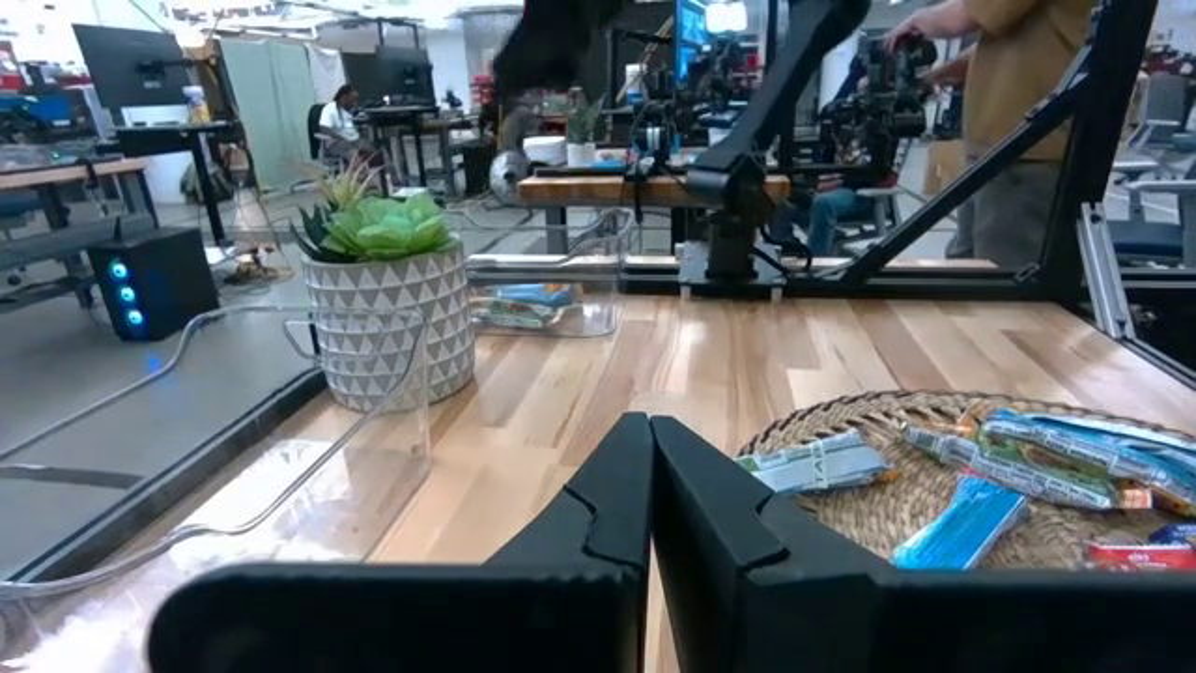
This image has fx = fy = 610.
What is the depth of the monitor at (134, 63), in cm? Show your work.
True span: about 53.9 cm
Edge pixels: (88, 67), (183, 59)
Apparent span = sqrt((183 - 88)^2 + (67 - 59)^2) = 95 px
Depth = focal length * true span / apparent span = 610 * 53.9 / 95 = 346.1 cm
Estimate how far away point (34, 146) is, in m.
3.296
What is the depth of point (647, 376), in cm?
55.3
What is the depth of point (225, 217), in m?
4.848
